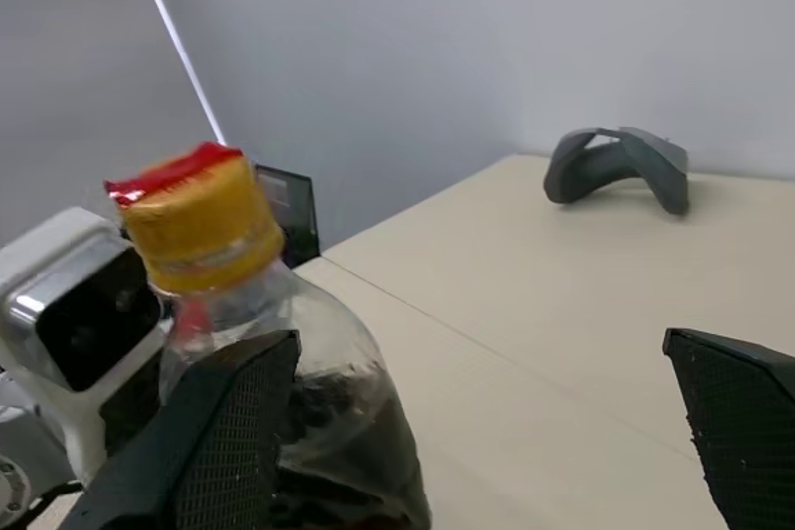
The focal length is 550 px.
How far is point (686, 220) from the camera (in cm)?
55.9
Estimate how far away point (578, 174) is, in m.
0.644
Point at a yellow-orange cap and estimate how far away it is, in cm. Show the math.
Location: (196, 216)
Edges: (137, 249), (261, 191)
Size in the image = sqrt((261 - 137)^2 + (249 - 191)^2) = 137 px
True size ≈ 2.7 cm
Distance = focal length * true size / size in the image = 550 * 2.7 / 137 = 10.8 cm
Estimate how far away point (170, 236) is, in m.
0.105
